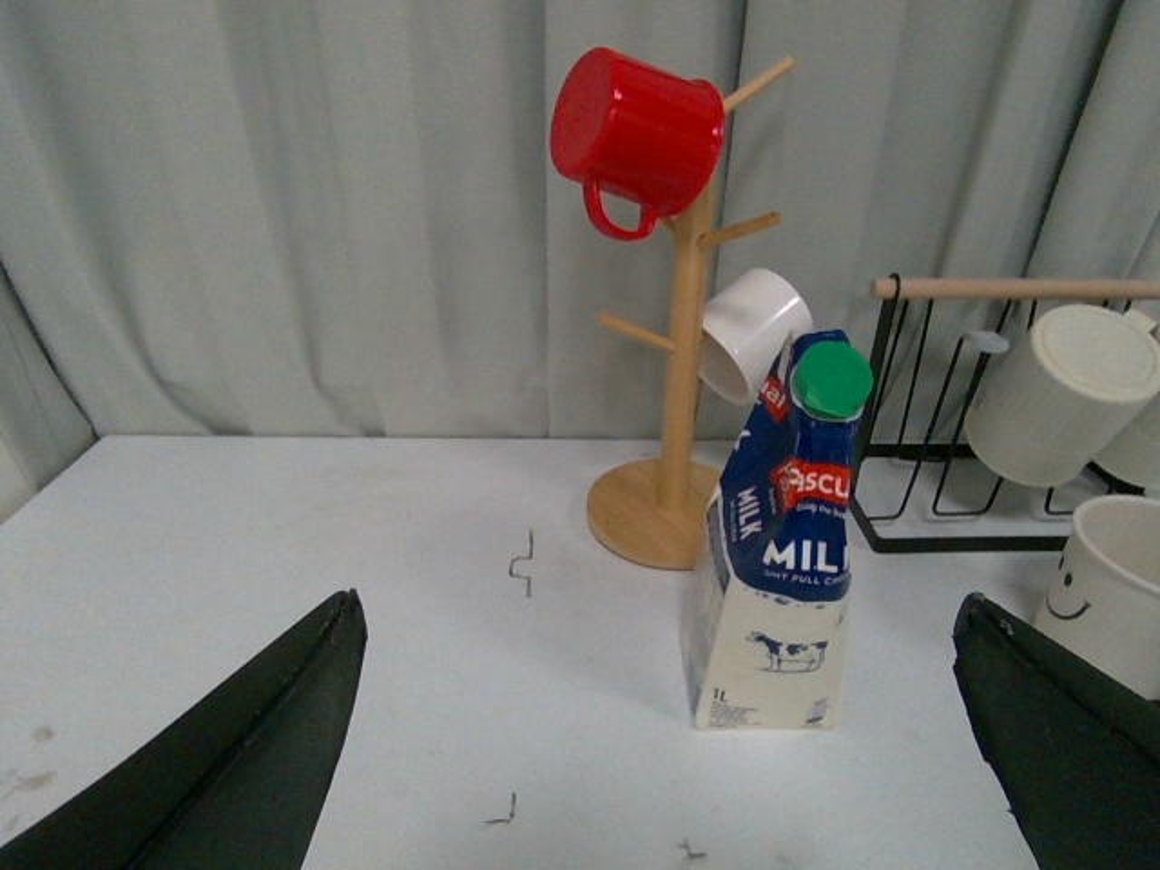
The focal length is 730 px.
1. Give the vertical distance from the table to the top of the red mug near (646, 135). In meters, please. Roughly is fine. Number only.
0.30
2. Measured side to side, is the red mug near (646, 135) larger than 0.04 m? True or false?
true
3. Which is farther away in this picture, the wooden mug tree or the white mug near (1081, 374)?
wooden mug tree
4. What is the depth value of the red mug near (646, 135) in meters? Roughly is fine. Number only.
0.35
